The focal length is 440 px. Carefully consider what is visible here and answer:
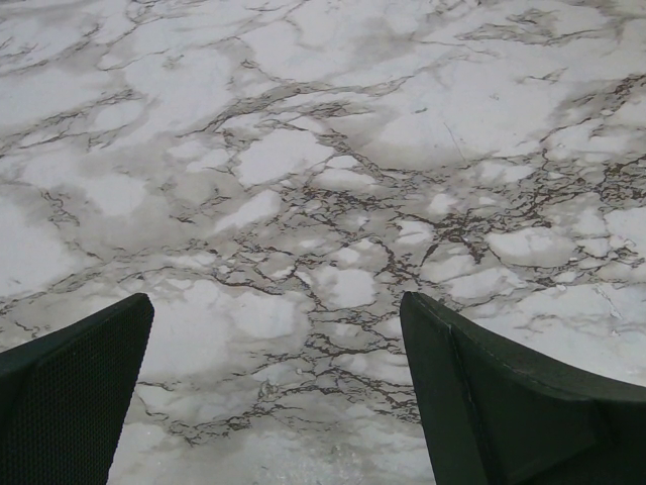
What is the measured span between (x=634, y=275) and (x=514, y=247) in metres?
0.05

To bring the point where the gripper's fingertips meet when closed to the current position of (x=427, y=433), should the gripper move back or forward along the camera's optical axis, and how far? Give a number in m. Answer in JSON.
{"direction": "back", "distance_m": 0.022}

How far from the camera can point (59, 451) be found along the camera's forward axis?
86 mm

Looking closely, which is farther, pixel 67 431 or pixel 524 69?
pixel 524 69

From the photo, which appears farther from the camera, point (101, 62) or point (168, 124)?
point (101, 62)

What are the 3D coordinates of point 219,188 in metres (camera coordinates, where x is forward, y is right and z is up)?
(0.255, -0.061, 0.032)

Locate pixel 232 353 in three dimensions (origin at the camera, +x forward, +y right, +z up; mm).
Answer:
(201, -42, -51)

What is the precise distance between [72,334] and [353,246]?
0.494 feet

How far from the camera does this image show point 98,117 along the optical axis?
0.30 meters

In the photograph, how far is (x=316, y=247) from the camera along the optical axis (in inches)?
9.01

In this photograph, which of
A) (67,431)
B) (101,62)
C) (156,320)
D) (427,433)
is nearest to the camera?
(67,431)

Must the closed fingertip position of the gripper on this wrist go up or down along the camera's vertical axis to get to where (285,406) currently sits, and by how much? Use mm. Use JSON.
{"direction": "down", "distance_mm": 50}

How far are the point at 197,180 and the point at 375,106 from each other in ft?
0.40

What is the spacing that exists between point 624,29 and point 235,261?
0.983 feet

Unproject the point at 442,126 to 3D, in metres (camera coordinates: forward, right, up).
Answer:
(0.268, 0.071, 0.069)

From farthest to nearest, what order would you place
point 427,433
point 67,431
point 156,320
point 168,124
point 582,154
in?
1. point 168,124
2. point 582,154
3. point 156,320
4. point 427,433
5. point 67,431

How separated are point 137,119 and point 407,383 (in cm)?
24.1

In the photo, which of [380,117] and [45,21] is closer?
[380,117]

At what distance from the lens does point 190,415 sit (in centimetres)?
18.7

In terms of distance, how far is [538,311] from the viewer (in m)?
0.20

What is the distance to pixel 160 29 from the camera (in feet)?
1.14

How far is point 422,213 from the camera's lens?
0.24 m

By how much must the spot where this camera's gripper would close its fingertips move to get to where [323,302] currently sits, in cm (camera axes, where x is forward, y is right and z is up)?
(6.4, 1.7, -0.9)

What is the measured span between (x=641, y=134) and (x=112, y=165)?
0.31 metres

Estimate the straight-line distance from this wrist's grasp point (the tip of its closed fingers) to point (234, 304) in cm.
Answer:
7.2

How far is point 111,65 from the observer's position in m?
0.33

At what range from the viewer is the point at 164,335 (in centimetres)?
20.7
